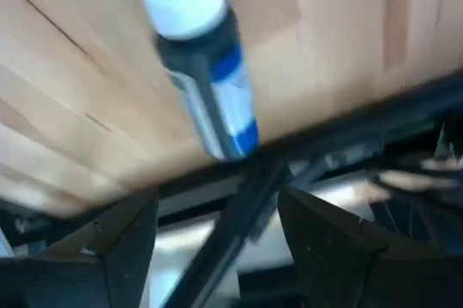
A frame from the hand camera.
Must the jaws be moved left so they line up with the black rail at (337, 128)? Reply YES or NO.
NO
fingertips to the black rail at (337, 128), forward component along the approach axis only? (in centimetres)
Close to 8.0 centimetres.
